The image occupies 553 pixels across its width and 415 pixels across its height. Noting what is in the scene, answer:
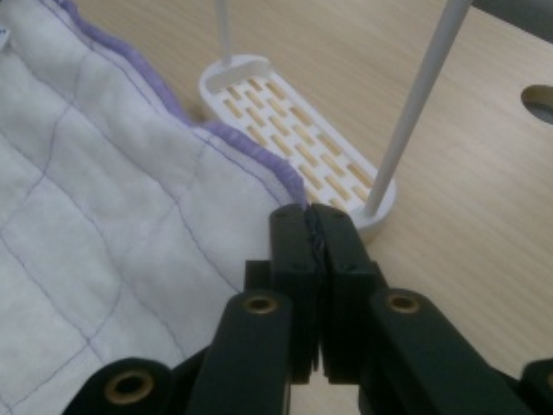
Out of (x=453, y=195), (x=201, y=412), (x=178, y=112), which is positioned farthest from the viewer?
(x=453, y=195)

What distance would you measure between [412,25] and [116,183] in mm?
319

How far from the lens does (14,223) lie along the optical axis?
0.748 feet

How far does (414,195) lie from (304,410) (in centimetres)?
15.0

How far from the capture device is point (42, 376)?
0.193 m

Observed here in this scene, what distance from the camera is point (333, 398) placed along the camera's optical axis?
19.7 centimetres

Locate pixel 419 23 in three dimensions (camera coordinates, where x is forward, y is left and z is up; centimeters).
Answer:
(38.8, -13.5, 17.3)

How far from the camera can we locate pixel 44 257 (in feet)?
0.717

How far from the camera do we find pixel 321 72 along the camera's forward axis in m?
0.337

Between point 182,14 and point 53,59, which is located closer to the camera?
point 53,59

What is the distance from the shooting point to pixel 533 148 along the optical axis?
0.990 feet

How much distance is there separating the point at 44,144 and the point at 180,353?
0.134 meters

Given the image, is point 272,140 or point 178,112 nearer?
point 178,112

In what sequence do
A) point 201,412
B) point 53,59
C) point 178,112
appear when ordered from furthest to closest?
1. point 53,59
2. point 178,112
3. point 201,412

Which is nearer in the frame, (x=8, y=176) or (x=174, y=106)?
(x=174, y=106)

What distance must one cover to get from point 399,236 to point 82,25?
0.686 feet

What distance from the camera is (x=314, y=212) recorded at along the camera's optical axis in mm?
109

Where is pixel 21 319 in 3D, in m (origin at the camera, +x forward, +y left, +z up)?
(0.207, 0.132, -0.058)

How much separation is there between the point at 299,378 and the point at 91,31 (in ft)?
0.644

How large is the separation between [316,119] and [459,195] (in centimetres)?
10.8

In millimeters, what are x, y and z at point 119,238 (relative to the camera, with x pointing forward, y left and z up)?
(200, 77, -15)

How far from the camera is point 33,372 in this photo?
7.65 inches

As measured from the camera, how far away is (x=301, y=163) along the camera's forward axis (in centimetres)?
26.4
